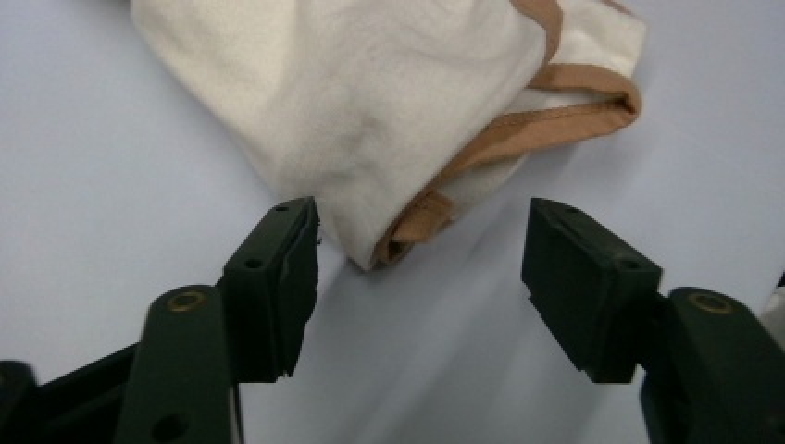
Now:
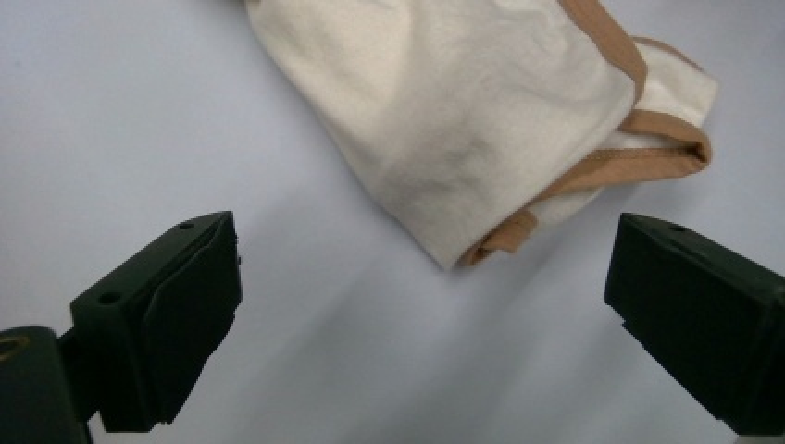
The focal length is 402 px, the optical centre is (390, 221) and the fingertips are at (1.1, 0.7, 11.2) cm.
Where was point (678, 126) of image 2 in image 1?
[602, 77]
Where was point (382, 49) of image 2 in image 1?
[264, 31]
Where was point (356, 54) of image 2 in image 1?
[235, 40]
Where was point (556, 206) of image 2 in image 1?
[473, 182]
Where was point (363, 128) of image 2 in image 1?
[251, 122]
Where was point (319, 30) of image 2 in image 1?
[192, 17]
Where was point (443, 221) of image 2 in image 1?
[350, 215]
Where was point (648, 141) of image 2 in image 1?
[573, 98]
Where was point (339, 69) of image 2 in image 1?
[219, 59]
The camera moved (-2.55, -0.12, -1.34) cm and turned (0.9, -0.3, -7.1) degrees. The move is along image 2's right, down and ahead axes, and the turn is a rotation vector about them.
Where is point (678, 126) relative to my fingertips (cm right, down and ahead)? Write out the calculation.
In image 1: (602, 77)
Lens distortion: small
With the camera's turn undone = (602, 77) rotated by (-0.9, 0.3, 7.1) degrees = (619, 111)
Shift in x = 619 - 678 = -59 px
Pixels from centre = 619 - 390 = 229 px
Depth = (focal length * move right - pixels from centre * move ahead) / shift = (402 * (-2.55) - 229 * (-1.34)) / (-59) = (-1025.1 - (-306.86)) / (-59) = -718.24 / (-59) = 12.2 cm
Right of the camera = (x - centre x) * depth / focal length = (678 - 390) * 12.2 / 402 = 8.7 cm
Down from the camera = (y - centre y) * depth / focal length = (126 - 221) * 12.2 / 402 = -2.9 cm
Offset = (right, down, depth) - fingertips = (8.7, -2.9, 12.2) - (1.1, 0.7, 11.2) = (7.6, -3.6, 1.0) cm
Is that point where the fingertips would close? no
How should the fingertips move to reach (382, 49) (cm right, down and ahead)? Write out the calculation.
In image 1: (264, 31)
Lens distortion: small
With the camera's turn undone = (264, 31) rotated by (-0.9, 0.3, 7.1) degrees = (291, 25)
Shift in x = 291 - 382 = -91 px
Pixels from centre = 291 - 390 = -99 px
Depth = (focal length * move right - pixels from centre * move ahead) / shift = (402 * (-2.55) - (-99) * (-1.34)) / (-91) = (-1025.1 - 132.66) / (-91) = -1157.76 / (-91) = 12.7 cm
Right of the camera = (x - centre x) * depth / focal length = (382 - 390) * 12.7 / 402 = -0.3 cm
Down from the camera = (y - centre y) * depth / focal length = (49 - 221) * 12.7 / 402 = -5.4 cm
Offset = (right, down, depth) - fingertips = (-0.3, -5.4, 12.7) - (1.1, 0.7, 11.2) = (-1.4, -6.1, 1.5) cm
Is that point where the fingertips would close? no
